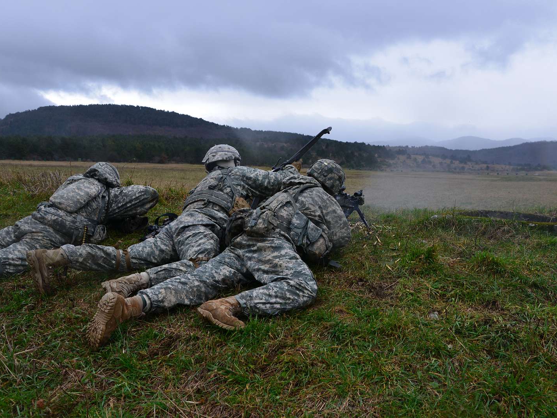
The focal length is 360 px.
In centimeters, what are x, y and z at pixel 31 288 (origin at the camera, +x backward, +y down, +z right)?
(-410, 91, -282)

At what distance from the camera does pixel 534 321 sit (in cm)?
329

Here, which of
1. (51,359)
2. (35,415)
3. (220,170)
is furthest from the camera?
(220,170)

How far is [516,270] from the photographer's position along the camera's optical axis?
13.9 ft

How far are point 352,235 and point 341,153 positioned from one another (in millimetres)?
8687

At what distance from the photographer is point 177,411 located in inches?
92.1

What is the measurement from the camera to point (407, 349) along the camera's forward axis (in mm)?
2967

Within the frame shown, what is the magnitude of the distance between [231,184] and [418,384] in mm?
3779

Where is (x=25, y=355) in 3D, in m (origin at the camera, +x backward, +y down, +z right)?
(-2.88, 1.18, -2.03)

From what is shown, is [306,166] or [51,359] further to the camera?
[306,166]

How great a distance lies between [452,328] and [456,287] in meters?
0.98

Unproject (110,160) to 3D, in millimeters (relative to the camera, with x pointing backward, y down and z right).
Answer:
(-21701, -2944, -10210)

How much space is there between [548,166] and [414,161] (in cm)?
610

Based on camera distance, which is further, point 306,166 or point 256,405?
point 306,166

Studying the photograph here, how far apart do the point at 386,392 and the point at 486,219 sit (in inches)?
193

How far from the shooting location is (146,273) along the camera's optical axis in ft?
12.7

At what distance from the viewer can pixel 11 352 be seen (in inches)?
110

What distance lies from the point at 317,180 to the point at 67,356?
3670mm

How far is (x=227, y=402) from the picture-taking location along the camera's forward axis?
7.89 feet

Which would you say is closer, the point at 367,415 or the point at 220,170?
the point at 367,415

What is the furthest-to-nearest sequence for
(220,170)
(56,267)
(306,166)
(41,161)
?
1. (41,161)
2. (306,166)
3. (220,170)
4. (56,267)

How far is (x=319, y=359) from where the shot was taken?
111 inches

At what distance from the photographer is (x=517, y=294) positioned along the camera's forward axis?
3.86 m
